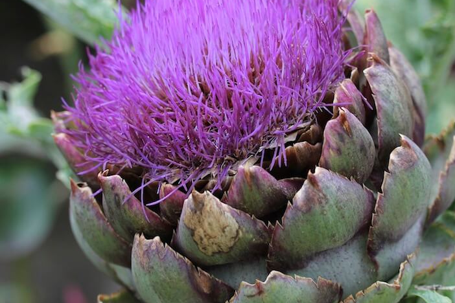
**Question:** 50 centimetres — is the purple thistle bloom at (209, 75) closer than that to the camera? Reply YES or NO.
**Answer:** YES

**Question:** Camera-to-globe artichoke at (254, 168) range (cm)?
**Answer:** Maybe 34 centimetres.

**Question:** The spot at pixel (293, 275) — depth (cm)?
**Answer:** 34 centimetres, roughly.

**Question:** Depth to the spot at pixel (253, 61), please. (in cm)
**Answer:** Looks like 37 centimetres.

**Question:** What is the direct line distance between the purple thistle bloom at (209, 75) and the globe artichoke at (254, 168) (cm)?
**Answer:** Somewhere around 3 centimetres.

**Question:** Say how far the spot at pixel (113, 232) is from the spot at pixel (293, 275). (in cm)
**Answer:** About 5 centimetres apart.

